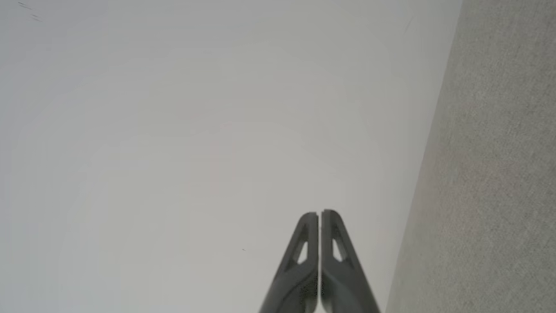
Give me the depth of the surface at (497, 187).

218 millimetres

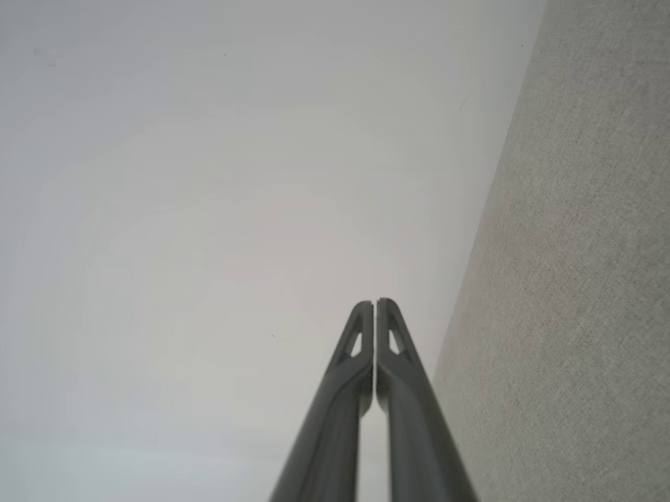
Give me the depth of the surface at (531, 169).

272 millimetres

